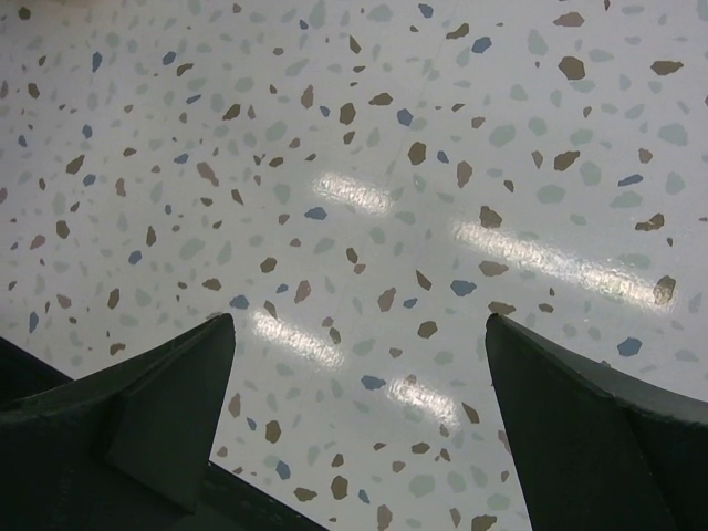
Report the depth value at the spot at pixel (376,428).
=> 341 millimetres
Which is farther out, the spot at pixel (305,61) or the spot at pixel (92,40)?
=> the spot at pixel (92,40)
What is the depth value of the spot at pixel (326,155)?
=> 368 millimetres
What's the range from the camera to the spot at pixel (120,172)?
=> 423 millimetres
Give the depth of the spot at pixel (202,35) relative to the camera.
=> 410 millimetres
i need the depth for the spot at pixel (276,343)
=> 368 millimetres
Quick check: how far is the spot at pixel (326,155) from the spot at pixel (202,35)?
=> 180 millimetres
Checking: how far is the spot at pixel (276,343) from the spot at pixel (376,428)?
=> 108 millimetres
